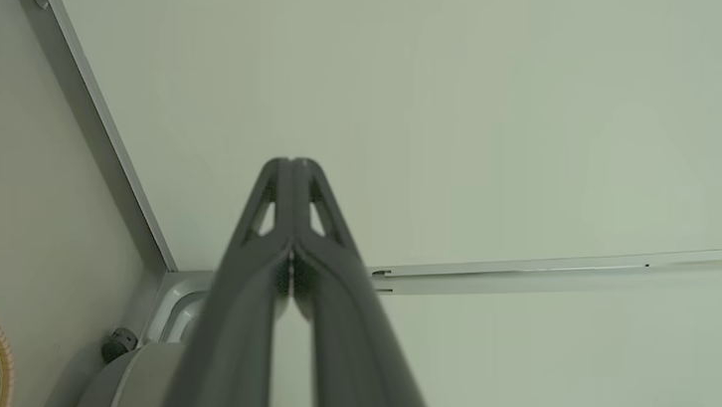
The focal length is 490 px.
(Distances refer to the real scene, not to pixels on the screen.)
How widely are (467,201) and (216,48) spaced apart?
1.563 ft

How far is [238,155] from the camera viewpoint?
778mm

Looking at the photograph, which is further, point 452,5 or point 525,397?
point 525,397

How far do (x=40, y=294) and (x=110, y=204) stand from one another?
8.99 inches

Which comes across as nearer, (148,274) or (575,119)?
(575,119)

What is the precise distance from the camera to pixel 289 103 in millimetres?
718

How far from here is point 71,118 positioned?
28.76 inches

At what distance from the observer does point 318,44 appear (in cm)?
65.6

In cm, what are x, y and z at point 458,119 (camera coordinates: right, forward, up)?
(14.4, 74.3, 12.5)

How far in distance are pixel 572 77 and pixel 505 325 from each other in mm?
534

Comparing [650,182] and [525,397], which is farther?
[525,397]

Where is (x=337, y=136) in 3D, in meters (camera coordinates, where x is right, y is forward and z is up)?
(-0.035, 0.760, 0.105)

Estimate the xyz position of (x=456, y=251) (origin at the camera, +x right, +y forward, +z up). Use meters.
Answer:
(0.169, 0.926, -0.082)

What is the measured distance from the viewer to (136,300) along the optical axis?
3.055ft

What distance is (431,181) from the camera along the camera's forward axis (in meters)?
0.821

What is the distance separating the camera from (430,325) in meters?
1.043

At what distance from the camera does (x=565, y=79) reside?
27.37 inches

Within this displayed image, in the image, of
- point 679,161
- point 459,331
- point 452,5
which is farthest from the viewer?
point 459,331

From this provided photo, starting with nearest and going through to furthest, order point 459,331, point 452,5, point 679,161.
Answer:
point 452,5 → point 679,161 → point 459,331

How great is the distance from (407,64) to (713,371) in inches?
36.62

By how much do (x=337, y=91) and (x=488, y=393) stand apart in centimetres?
82.4

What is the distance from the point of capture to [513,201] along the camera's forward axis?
848 mm

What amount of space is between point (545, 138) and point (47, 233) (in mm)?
759
